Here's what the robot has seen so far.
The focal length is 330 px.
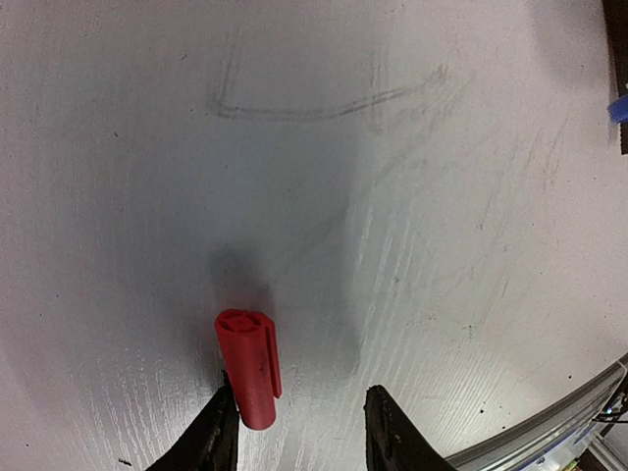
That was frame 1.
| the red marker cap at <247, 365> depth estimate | 8.0 cm |
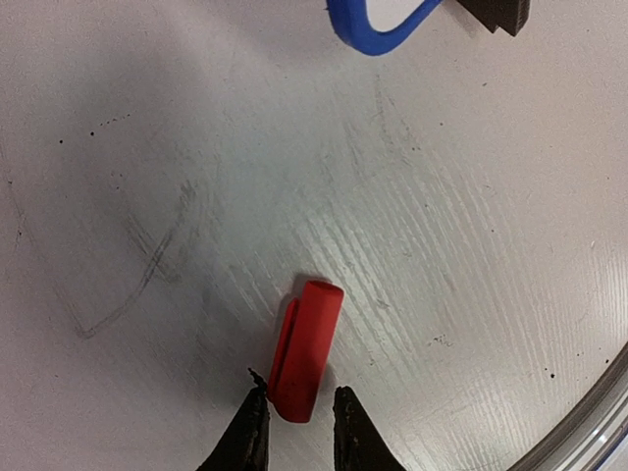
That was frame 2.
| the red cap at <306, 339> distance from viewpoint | 9.0 cm |
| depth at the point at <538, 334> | 11.4 cm |
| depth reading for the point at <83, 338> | 8.4 cm |
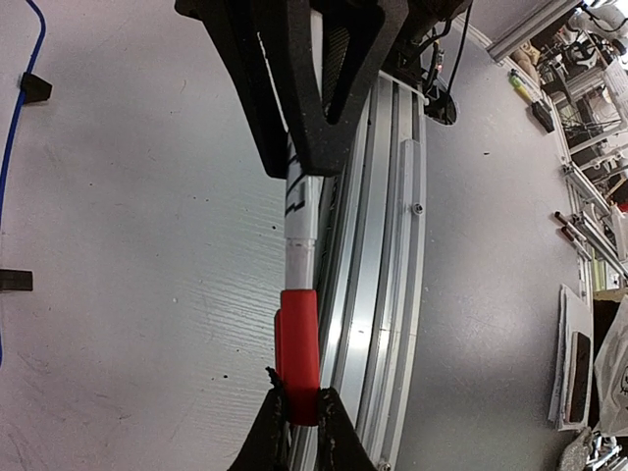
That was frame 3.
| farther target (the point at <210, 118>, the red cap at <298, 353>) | the point at <210, 118> |
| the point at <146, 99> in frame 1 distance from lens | 5.9 cm |
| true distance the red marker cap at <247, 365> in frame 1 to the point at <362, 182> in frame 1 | 5.4 cm |
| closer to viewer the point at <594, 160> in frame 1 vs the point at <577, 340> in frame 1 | the point at <594, 160> in frame 1 |
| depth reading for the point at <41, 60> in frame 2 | 7.2 cm |
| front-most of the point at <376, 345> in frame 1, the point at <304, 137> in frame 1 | the point at <304, 137> in frame 1 |
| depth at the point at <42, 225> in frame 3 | 19.1 cm |
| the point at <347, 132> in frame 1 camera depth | 7.3 cm |
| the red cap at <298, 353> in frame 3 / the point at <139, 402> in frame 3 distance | 17.1 cm |
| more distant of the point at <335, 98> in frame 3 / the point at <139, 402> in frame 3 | the point at <139, 402> in frame 3 |
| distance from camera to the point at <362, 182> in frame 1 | 7.9 cm |
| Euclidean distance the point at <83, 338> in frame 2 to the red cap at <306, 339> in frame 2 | 6.9 cm |
